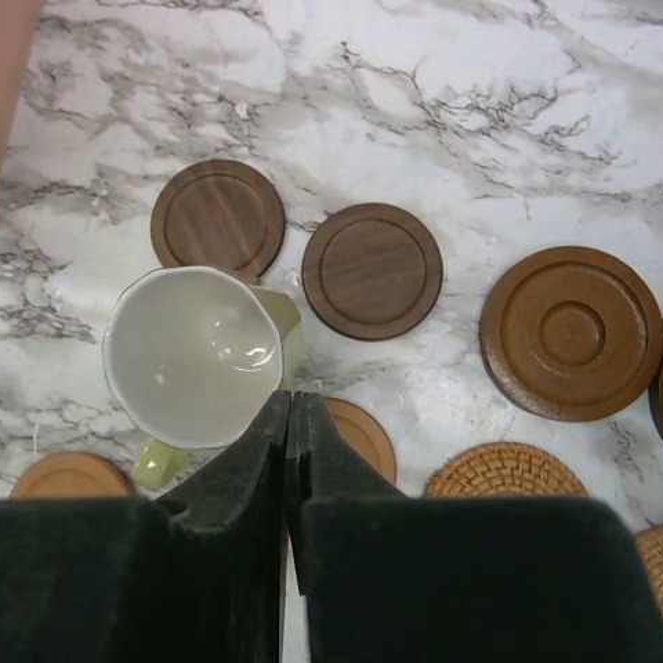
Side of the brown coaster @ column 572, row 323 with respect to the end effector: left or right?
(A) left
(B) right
(B) right
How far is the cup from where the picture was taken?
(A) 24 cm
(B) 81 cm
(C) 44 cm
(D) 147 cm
(A) 24 cm
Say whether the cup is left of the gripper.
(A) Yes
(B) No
(A) Yes
